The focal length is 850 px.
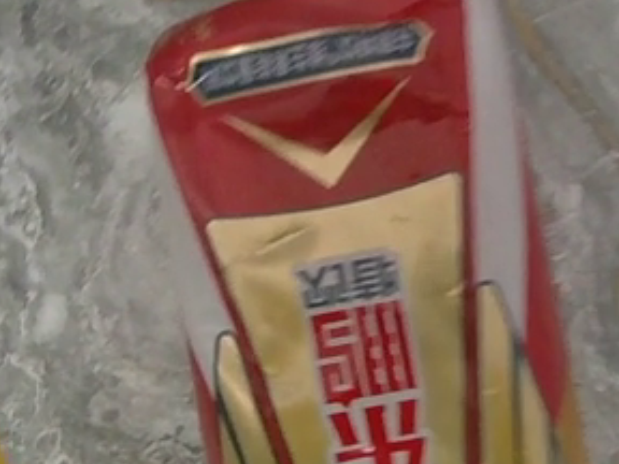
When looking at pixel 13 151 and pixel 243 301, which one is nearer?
pixel 243 301

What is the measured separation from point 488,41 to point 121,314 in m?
0.102

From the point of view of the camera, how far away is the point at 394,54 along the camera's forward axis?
13.2 centimetres

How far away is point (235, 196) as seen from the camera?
0.135 m

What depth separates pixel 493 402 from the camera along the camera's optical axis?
128 millimetres

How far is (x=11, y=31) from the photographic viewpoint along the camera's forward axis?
19.7 centimetres

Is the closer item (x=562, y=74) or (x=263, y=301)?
(x=263, y=301)

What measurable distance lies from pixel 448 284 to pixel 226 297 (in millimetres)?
35

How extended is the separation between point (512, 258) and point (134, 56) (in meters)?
0.108

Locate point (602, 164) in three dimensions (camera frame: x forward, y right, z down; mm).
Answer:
(200, 72, -16)

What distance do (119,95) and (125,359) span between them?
0.193 feet

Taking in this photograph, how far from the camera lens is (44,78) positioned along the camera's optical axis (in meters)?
0.196

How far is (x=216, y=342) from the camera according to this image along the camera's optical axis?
13.8 cm

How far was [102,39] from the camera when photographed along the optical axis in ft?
0.647

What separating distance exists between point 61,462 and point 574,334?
0.116 m

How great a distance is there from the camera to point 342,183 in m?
0.132

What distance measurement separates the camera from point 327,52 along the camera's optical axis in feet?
0.437

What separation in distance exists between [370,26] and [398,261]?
0.123ft

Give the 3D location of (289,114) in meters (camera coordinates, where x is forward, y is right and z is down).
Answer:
(0.134, -0.003, -0.019)

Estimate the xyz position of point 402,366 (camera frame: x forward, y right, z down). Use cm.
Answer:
(12.9, 1.4, 2.0)

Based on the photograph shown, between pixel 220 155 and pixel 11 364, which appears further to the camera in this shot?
pixel 11 364
